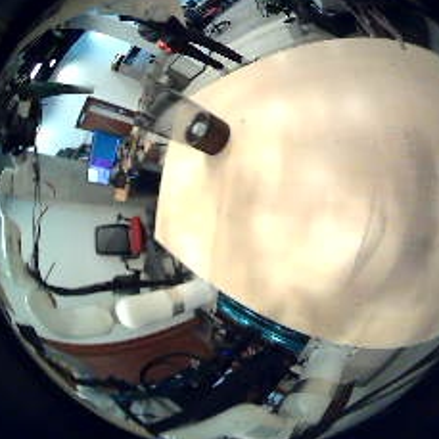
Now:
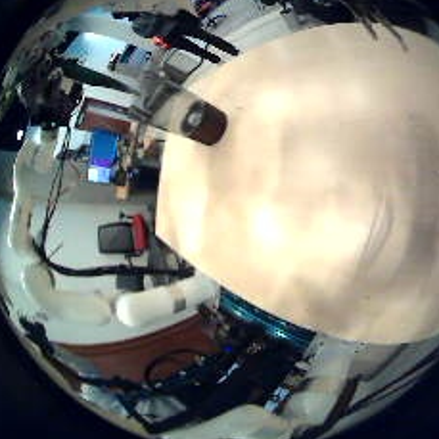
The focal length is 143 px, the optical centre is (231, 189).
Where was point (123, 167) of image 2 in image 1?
[123, 169]
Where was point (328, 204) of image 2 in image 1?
[325, 216]
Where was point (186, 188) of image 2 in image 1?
[187, 196]
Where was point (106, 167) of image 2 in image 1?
[106, 168]
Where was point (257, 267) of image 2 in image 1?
[256, 275]
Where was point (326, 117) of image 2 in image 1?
[326, 133]
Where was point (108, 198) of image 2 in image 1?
[107, 199]
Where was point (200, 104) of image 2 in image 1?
[203, 115]
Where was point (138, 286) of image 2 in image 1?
[135, 291]
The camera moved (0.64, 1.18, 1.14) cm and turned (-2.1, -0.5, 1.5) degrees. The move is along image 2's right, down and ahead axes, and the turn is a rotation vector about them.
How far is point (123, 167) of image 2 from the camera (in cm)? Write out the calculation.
In image 1: (123, 169)
Lens distortion: too large to triangulate
Estimated depth ≈ 112.2 cm
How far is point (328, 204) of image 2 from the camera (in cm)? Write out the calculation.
In image 1: (325, 216)
Lens distortion: too large to triangulate
Estimated depth ≈ 21.9 cm
